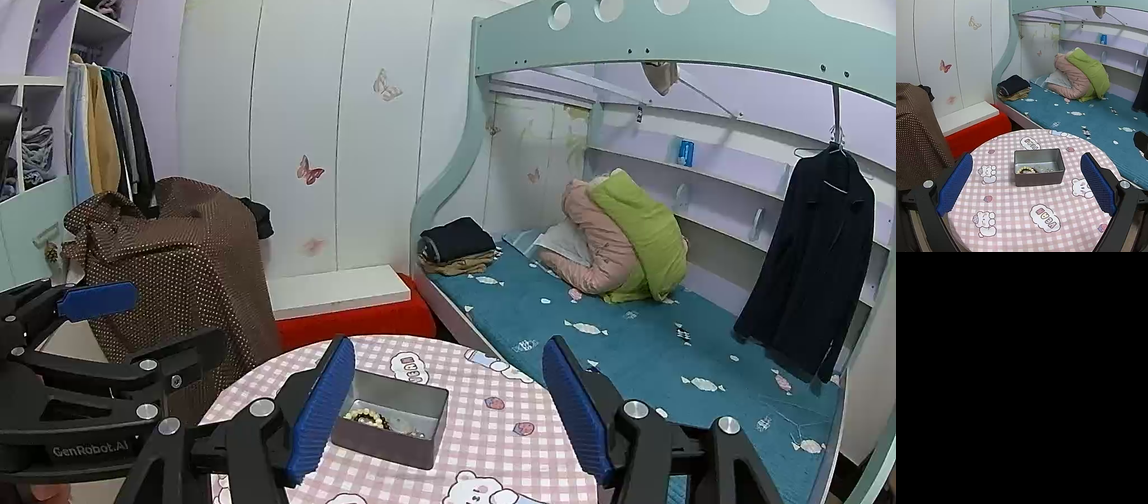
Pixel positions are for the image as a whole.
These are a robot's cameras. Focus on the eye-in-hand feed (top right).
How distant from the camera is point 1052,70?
6.796 ft

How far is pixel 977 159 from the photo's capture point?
518 millimetres

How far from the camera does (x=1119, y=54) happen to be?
51.92 inches

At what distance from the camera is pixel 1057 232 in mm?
294

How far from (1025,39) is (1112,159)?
157.2 centimetres

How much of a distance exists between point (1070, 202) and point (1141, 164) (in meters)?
0.729

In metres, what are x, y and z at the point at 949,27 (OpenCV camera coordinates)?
(-0.685, -0.886, 1.007)

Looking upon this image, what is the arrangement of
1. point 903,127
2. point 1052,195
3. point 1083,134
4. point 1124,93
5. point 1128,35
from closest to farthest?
point 1052,195, point 903,127, point 1083,134, point 1128,35, point 1124,93

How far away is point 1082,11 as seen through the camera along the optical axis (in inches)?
55.61

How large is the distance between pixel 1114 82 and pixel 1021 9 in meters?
1.426

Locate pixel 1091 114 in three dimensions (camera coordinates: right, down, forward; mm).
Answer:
(652, -105, 1271)

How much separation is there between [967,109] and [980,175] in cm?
114.5

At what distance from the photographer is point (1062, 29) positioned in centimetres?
177.9

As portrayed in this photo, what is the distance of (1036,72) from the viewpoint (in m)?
1.907

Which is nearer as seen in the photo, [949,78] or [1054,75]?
[949,78]

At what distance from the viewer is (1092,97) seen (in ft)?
4.907

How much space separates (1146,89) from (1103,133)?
2.497 feet

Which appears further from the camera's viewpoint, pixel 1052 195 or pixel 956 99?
pixel 956 99

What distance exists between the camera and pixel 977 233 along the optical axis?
29.3cm

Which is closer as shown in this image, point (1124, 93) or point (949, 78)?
point (949, 78)

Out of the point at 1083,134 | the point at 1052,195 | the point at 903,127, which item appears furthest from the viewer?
the point at 1083,134

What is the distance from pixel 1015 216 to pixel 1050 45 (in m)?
2.063

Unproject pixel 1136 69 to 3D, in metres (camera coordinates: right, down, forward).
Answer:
(1.298, -0.612, 1.194)
